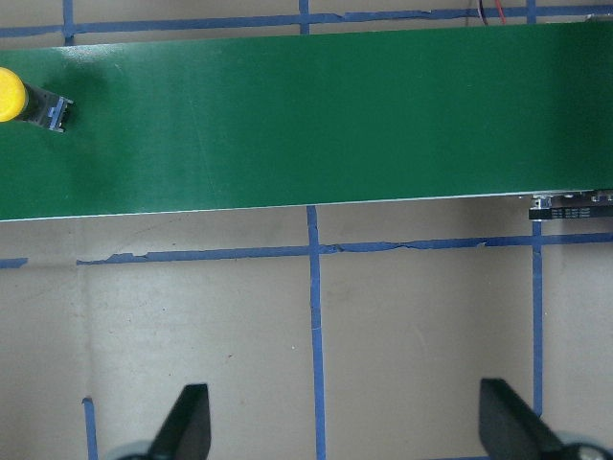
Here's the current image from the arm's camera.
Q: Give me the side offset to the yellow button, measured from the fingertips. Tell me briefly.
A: Approximately 0.233 meters left.
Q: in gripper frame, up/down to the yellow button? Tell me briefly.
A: 0.138 meters up in the tool frame.
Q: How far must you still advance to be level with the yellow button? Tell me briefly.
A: Roughly 0.188 meters.
